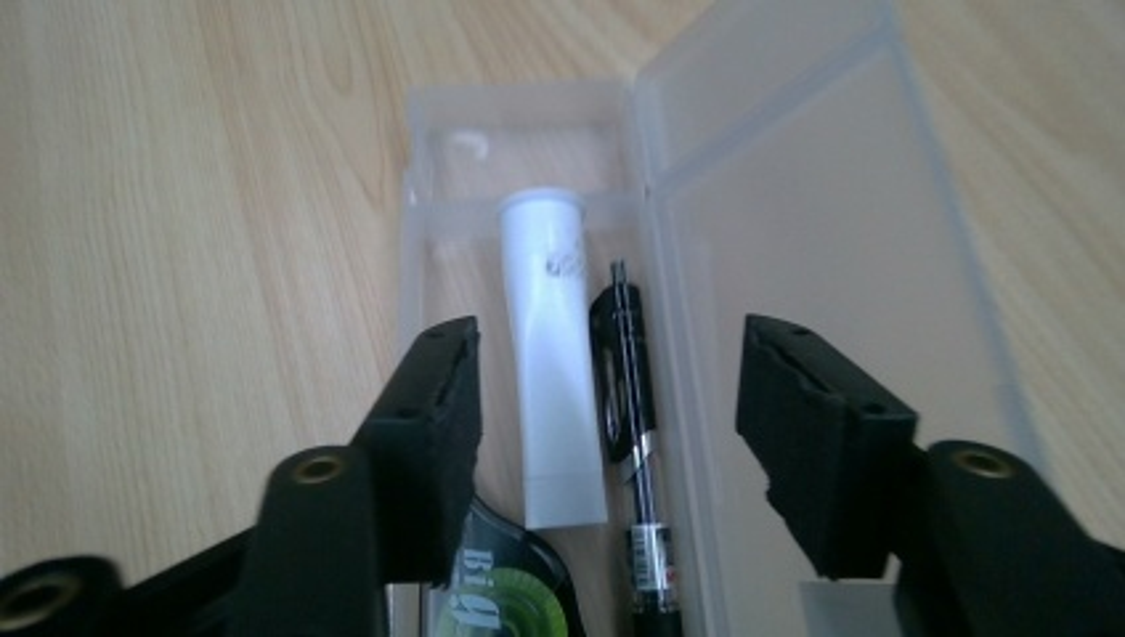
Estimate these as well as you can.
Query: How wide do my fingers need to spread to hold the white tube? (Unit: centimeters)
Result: 2.0
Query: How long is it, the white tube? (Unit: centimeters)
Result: 8.9
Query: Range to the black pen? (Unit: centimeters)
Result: 16.5
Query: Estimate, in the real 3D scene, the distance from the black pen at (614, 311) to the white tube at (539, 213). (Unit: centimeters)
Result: 3.5
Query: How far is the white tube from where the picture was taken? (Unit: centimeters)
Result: 16.0
